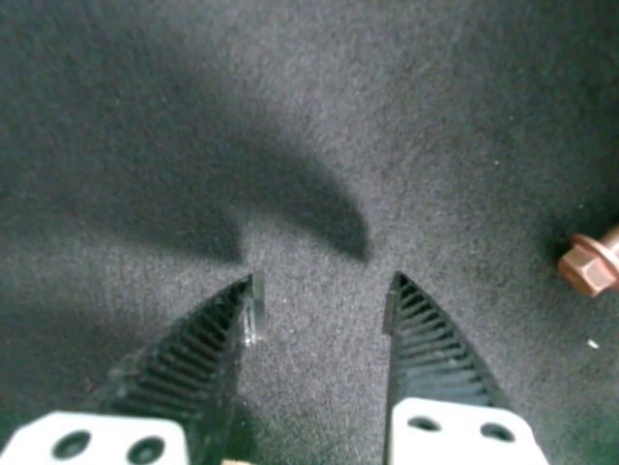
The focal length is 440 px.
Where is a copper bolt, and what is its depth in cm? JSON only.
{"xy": [590, 265], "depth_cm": 12.1}
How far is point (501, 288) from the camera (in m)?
0.14
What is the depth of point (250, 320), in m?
0.12
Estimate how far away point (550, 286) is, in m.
0.14
